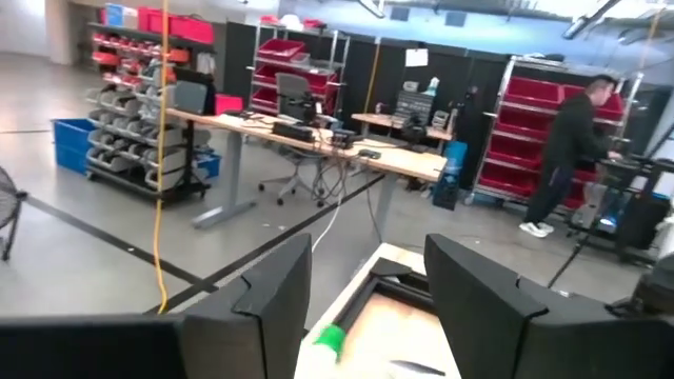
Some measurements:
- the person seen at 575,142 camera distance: 3.21 m
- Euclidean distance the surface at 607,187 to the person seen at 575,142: 0.68 m
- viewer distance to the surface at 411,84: 4.52 m
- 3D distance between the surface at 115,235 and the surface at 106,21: 1.57 m
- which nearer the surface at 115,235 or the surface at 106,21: The surface at 115,235
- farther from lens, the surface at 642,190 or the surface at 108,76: The surface at 642,190
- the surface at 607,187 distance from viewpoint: 3.43 m
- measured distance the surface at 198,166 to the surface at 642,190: 4.01 m
